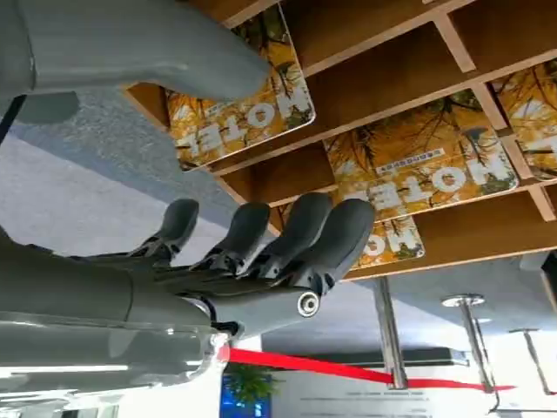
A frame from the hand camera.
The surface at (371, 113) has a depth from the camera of 0.133 m.
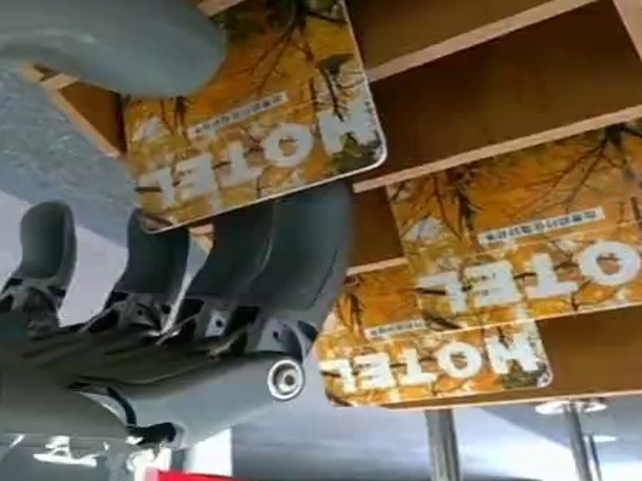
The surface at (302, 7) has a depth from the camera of 0.122 m.
